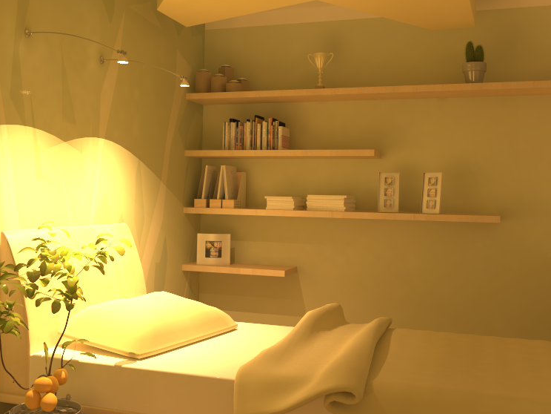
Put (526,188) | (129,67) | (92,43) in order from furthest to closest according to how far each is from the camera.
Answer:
(526,188) > (129,67) > (92,43)

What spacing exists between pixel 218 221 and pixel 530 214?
212 cm

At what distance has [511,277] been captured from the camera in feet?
13.9

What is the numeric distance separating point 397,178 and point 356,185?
33cm

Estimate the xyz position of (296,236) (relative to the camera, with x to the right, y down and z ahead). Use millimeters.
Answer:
(148, 206, 4657)

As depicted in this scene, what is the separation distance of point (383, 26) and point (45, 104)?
7.86ft

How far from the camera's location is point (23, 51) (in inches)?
116

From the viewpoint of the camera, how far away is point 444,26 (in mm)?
4119

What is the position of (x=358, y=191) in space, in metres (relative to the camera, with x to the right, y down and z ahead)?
(0.57, -0.11, 4.52)

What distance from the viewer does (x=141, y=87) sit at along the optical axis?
3979 millimetres

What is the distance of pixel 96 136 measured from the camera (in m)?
3.54

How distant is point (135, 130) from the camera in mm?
3935

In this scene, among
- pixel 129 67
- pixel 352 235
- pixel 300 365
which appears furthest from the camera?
pixel 352 235

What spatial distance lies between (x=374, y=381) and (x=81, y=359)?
3.89 ft

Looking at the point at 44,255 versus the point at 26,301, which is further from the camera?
the point at 26,301

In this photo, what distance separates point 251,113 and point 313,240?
1021mm

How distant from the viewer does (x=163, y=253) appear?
4325mm

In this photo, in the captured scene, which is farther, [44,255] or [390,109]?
[390,109]

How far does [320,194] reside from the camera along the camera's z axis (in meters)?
4.60

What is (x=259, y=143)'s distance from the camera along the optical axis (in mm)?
4478

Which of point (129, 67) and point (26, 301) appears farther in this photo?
point (129, 67)

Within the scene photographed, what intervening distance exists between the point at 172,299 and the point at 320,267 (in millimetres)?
1619

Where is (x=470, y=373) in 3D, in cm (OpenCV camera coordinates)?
(72, 61, 247)
